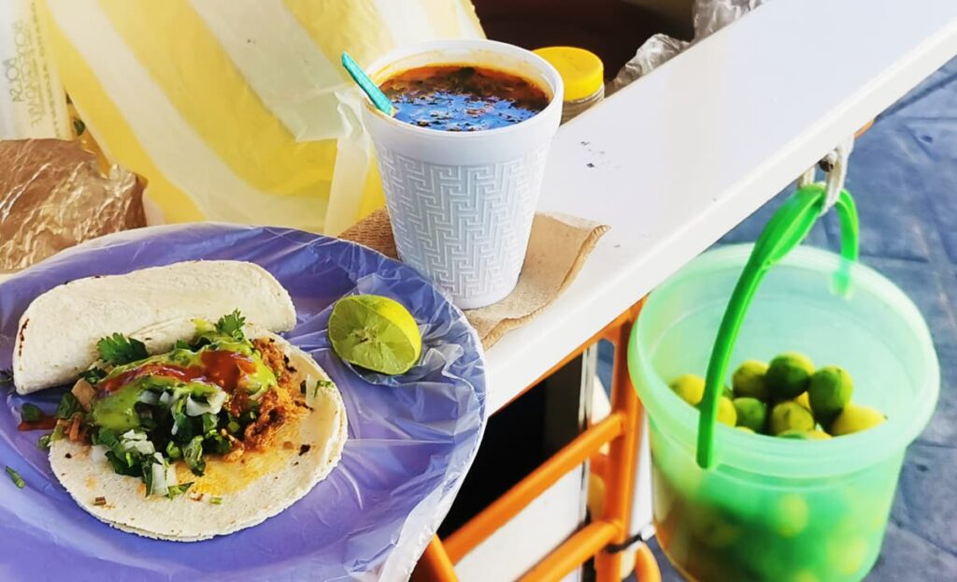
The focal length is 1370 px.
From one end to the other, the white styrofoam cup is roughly twelve centimetres.
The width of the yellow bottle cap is four centimetres.
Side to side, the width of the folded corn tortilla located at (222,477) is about eleven centimetres.
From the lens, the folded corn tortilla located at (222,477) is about fifty-six centimetres away.
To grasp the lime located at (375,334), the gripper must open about four centimetres.
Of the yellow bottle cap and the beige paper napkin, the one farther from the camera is the yellow bottle cap.
